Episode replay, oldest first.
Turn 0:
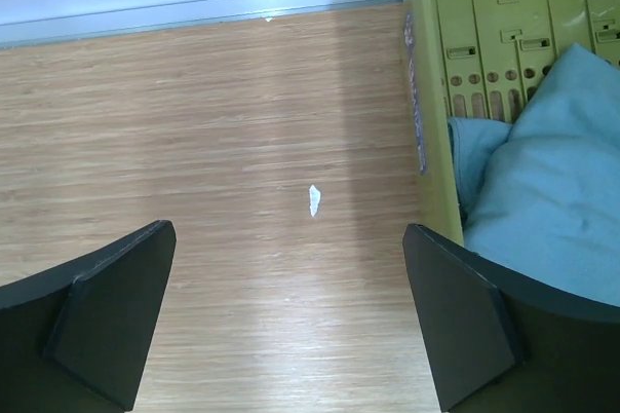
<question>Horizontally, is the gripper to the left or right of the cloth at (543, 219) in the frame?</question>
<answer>Left</answer>
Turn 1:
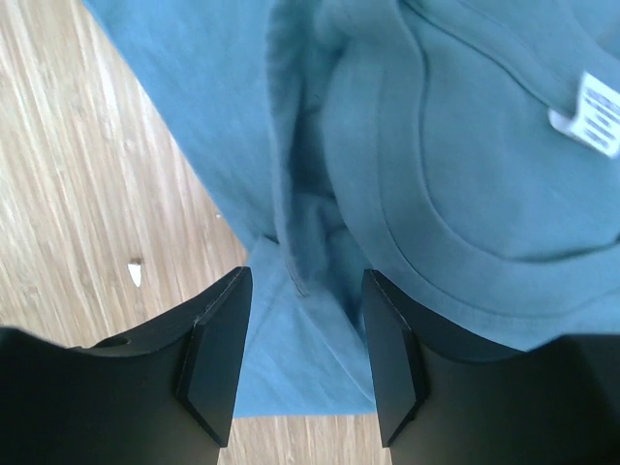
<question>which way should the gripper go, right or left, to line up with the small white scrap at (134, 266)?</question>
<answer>Left</answer>
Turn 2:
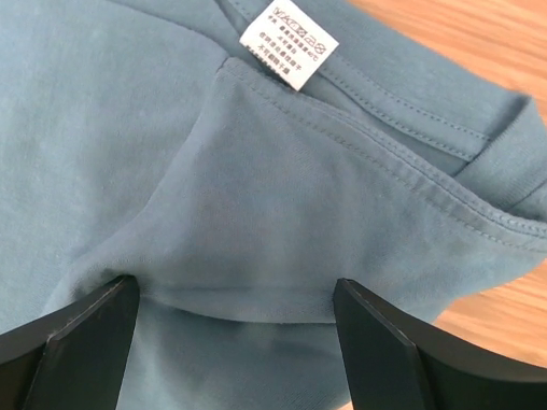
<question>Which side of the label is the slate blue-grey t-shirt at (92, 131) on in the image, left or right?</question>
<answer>Left</answer>
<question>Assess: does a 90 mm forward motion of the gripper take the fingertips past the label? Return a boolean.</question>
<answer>True</answer>
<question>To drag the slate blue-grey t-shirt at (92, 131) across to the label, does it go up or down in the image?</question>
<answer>Up</answer>
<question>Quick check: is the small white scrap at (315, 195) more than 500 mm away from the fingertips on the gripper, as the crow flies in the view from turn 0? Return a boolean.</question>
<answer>False</answer>
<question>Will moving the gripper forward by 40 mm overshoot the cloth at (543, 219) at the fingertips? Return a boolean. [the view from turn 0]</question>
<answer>False</answer>
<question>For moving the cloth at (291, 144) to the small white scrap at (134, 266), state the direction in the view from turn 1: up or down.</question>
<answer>Down</answer>
